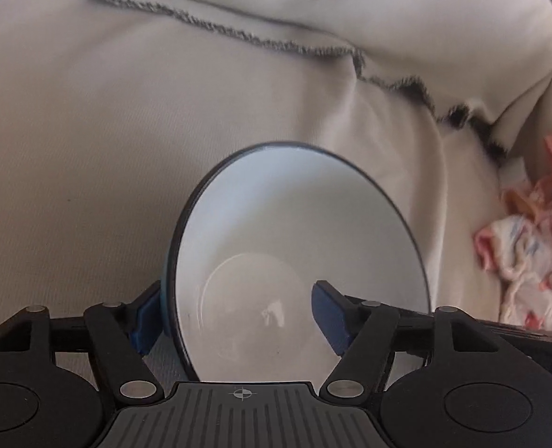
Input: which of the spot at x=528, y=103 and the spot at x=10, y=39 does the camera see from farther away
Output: spot at x=528, y=103
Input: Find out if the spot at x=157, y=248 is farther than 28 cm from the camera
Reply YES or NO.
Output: NO
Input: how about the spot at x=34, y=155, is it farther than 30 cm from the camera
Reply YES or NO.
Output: NO
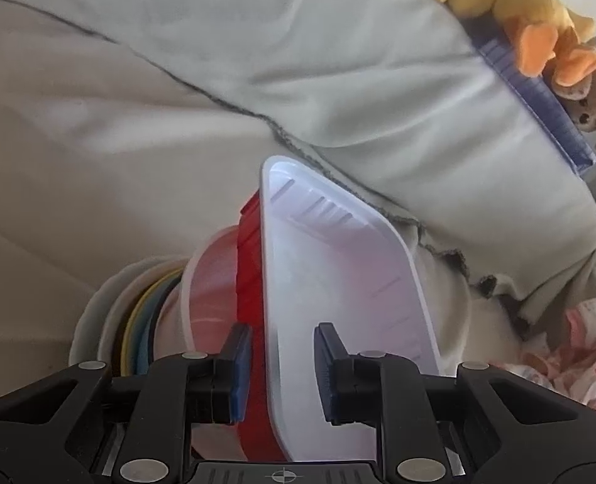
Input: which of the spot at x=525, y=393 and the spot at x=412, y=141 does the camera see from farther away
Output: spot at x=412, y=141
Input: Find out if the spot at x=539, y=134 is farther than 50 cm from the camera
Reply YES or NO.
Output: YES
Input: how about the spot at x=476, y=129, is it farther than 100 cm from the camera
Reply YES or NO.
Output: NO
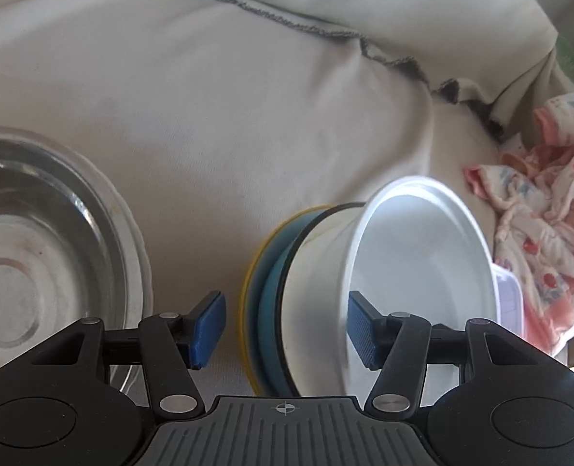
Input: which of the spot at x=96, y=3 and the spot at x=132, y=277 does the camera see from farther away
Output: spot at x=96, y=3
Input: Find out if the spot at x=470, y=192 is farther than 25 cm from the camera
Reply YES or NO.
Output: YES
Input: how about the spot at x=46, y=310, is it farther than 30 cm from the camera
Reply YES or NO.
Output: NO
